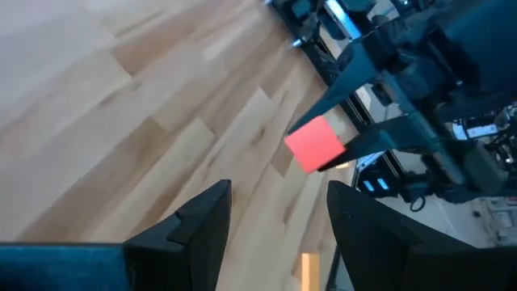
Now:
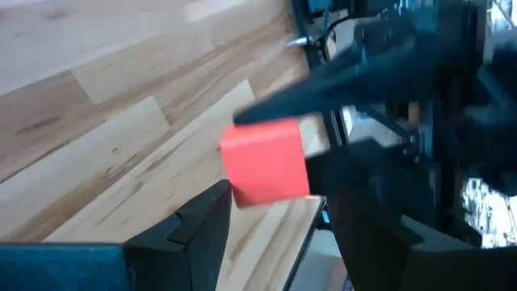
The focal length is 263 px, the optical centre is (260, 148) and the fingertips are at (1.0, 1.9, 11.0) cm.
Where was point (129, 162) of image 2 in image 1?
[195, 164]
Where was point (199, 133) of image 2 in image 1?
[236, 135]
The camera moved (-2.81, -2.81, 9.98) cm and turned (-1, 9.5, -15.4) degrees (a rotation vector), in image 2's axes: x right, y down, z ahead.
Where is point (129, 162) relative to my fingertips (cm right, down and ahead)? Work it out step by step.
In image 1: (195, 164)
Lens distortion: small
With the camera's turn undone = (195, 164) rotated by (1, -9.5, 15.4) degrees = (145, 135)
Shift in y = 135 - 162 = -27 px
Pixels from centre = 135 - 148 = -13 px
Depth = (focal length × move down - pixels from centre × move ahead) / shift = (263 × (-2.81) - (-13) × 9.98) / (-27) = (-739.03 - (-129.74)) / (-27) = -609.29 / (-27) = 22.6 cm
Right of the camera = (x - centre x) × depth / focal length = (129 - 260) × 22.6 / 263 = -11.3 cm
Down from the camera = (y - centre y) × depth / focal length = (162 - 148) × 22.6 / 263 = 1.2 cm
From the fingertips = (right, down, depth) - fingertips = (-11.3, 1.2, 22.6) - (1.0, 1.9, 11.0) = (-12.3, -0.7, 11.6) cm
Would closing now pinch that exact spot? no
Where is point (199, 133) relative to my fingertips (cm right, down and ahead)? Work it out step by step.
In image 1: (236, 135)
Lens distortion: small
With the camera's turn undone = (236, 135) rotated by (1, -9.5, 15.4) degrees = (197, 118)
Shift in y = 118 - 133 = -15 px
Pixels from centre = 118 - 148 = -30 px
Depth = (focal length × move down - pixels from centre × move ahead) / shift = (263 × (-2.81) - (-30) × 9.98) / (-15) = (-739.03 - (-299.4)) / (-15) = -439.63 / (-15) = 29.3 cm
Right of the camera = (x - centre x) × depth / focal length = (199 - 260) × 29.3 / 263 = -6.8 cm
Down from the camera = (y - centre y) × depth / focal length = (133 - 148) × 29.3 / 263 = -1.7 cm
From the fingertips = (right, down, depth) - fingertips = (-6.8, -1.7, 29.3) - (1.0, 1.9, 11.0) = (-7.8, -3.6, 18.3) cm
Would closing now pinch that exact spot? no
